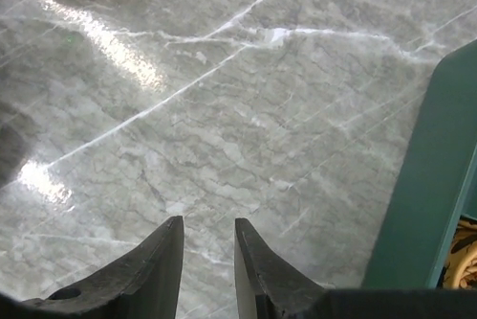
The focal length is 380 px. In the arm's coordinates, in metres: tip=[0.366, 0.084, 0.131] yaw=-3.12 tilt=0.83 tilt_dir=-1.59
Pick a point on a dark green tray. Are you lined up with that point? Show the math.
Dark green tray: at (432, 172)
Spot straight below the gripper: (206, 198)
Gap right in the image ~ 0.135 m
Gap up in the image ~ 0.019 m
Image right, in the arm's axes = (cos(yaw), sin(yaw)) = (cos(-3.12), sin(-3.12)) = (-1.000, -0.022)
Image up, in the arm's axes = (-sin(yaw), cos(yaw)) = (0.022, -1.000)
Move = gap right * image right + gap up * image up = 0.135 * (-1.000, -0.022) + 0.019 * (0.022, -1.000) = (-0.135, -0.022) m
Goal = tip + move = (0.366, 0.084) + (-0.135, -0.022) = (0.231, 0.062) m
Length of the move = sqrt((-0.135)**2 + (-0.022)**2) = 0.137 m
Lined up (within 0.02 m)? 0.137 >= 0.02, so no
